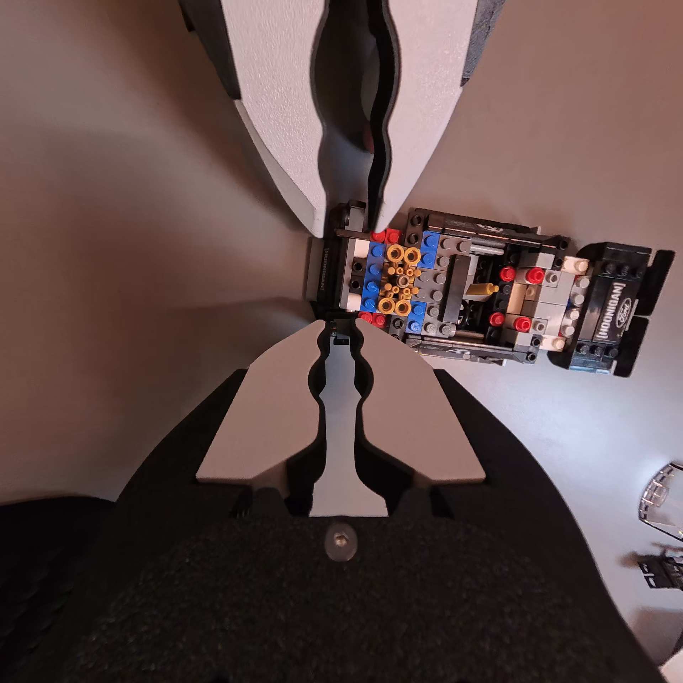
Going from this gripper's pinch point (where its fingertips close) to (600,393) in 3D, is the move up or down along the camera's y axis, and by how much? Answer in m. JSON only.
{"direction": "down", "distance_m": 0.042}

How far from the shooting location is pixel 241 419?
77 mm

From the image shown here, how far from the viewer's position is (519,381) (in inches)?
7.04

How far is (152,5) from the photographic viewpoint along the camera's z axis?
12.6 cm

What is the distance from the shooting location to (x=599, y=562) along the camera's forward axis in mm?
215

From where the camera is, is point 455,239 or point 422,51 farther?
point 455,239

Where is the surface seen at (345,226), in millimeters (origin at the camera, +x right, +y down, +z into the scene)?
(2, -52, 130)

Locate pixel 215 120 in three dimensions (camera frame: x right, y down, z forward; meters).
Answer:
(-0.060, -0.106, 0.137)

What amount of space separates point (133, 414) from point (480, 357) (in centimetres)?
20.0

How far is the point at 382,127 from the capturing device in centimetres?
9.5

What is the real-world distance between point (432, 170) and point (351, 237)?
63mm

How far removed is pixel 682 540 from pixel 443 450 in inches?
10.71

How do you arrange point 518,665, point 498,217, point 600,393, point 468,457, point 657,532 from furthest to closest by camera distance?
1. point 657,532
2. point 600,393
3. point 498,217
4. point 468,457
5. point 518,665

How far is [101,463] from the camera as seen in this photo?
16.9 centimetres

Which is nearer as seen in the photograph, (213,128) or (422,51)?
(422,51)

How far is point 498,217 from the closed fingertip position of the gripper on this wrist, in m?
0.10

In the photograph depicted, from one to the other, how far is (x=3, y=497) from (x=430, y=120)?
11.49 inches

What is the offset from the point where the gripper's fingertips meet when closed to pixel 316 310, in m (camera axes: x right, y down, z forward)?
(-0.013, -0.008, 0.006)

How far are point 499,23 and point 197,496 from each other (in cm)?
22.7

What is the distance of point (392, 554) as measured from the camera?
4.8 cm

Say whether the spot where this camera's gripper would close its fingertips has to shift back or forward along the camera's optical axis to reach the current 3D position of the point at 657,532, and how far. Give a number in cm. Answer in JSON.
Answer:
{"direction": "forward", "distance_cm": 7.0}

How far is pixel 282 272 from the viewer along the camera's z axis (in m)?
0.15

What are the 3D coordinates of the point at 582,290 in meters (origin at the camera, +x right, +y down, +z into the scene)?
(0.121, -0.025, 0.144)

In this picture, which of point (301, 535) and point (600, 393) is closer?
point (301, 535)

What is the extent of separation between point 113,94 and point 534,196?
0.21m

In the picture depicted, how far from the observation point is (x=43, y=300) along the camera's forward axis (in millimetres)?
148

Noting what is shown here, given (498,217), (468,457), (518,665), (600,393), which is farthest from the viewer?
(600,393)
